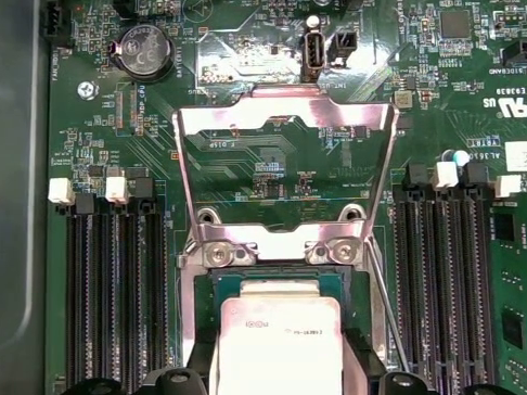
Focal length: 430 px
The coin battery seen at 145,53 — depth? Estimated at 16.7 cm.
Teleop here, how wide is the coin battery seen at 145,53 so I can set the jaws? Around 2.3 cm across.
